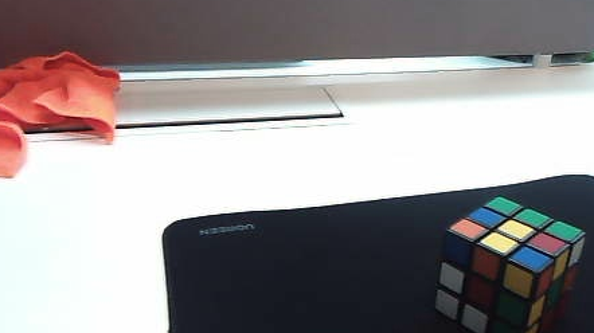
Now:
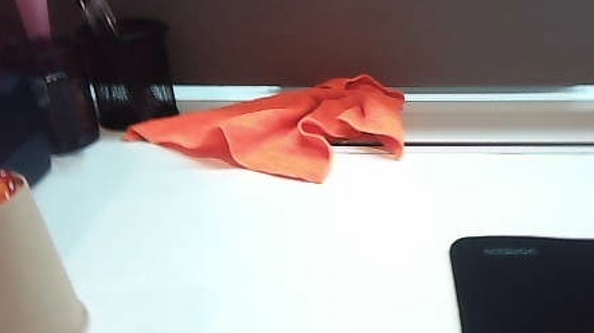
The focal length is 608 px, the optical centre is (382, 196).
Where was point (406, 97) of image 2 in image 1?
[122, 76]
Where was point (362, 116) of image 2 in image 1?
[64, 98]
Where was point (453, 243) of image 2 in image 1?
[167, 227]
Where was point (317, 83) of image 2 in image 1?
[11, 64]
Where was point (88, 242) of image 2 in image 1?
out of view
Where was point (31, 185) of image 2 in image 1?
out of view
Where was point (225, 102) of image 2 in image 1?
out of view
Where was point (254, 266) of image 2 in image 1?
out of view
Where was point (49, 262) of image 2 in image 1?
out of view
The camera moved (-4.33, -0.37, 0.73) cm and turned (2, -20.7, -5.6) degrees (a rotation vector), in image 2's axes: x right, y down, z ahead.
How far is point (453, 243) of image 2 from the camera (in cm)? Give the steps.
Match in image 1: (167, 227)
Lens distortion: small
Corrected for the turn = (167, 227) rotated by (-2, 20.7, 5.6) degrees = (392, 237)
Disparity in x = 392 - 453 = -61 px
Pixels from centre = 392 - 382 = 10 px
Depth = (focal length × move right - pixels from centre × move ahead) / disparity = (608 × (-4.33) - 10 × 0.73) / (-61) = (-2632.64 - 7.3) / (-61) = -2639.94 / (-61) = 43.3 cm
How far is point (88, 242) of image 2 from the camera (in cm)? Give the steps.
Match in image 1: out of view, so can't triangulate
Estimated depth ≈ 44.6 cm
